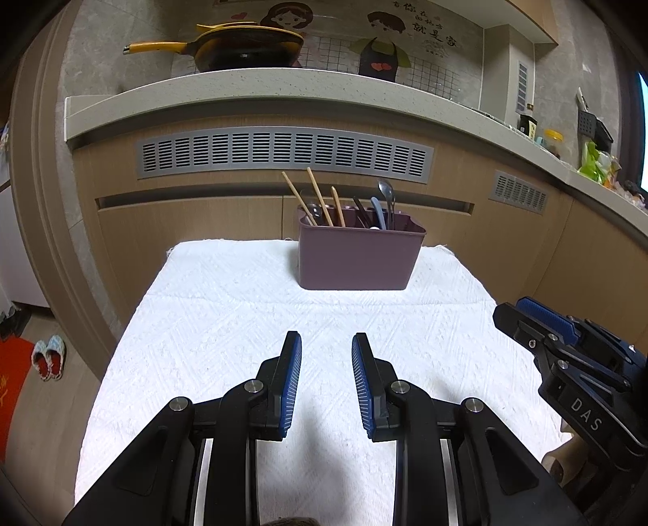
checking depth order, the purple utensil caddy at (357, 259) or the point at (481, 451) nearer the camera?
The point at (481, 451).

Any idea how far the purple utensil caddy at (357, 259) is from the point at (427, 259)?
That's roughly 21.8cm.

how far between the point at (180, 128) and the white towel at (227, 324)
That's roughly 35.7cm.

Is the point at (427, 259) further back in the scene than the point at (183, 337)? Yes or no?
yes

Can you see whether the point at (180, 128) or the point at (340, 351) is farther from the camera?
It's the point at (180, 128).

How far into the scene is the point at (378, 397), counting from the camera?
Roughly 7.3cm.

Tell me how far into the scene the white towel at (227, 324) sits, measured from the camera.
It's roughly 29.6cm from the lens.

